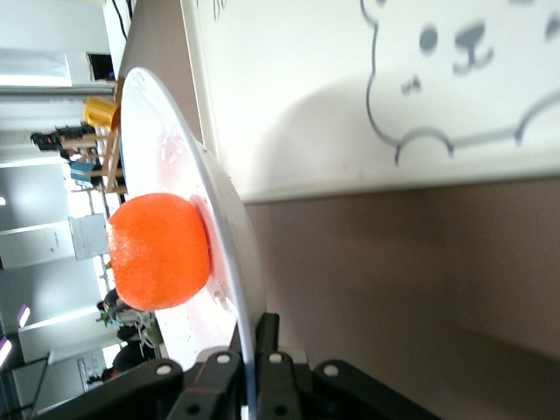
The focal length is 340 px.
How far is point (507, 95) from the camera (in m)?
0.12
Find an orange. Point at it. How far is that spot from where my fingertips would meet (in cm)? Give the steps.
Where the fingertips would meet: at (259, 334), depth ≈ 16.4 cm
Orange: at (159, 251), depth ≈ 17.6 cm
Ahead = object depth - fingertip depth = 17.6 - 16.4 = 1.2 cm
Right of the fingertips ≈ -5.3 cm
Down from the fingertips ≈ -3.9 cm
Total distance = √(ahead² + right² + down²) = √(1.2² + (-5.3)² + (-3.9)²) = 6.7 cm
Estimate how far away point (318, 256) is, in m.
0.24
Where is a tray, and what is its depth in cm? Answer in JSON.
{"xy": [350, 79], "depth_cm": 18.4}
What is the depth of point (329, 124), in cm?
20.5
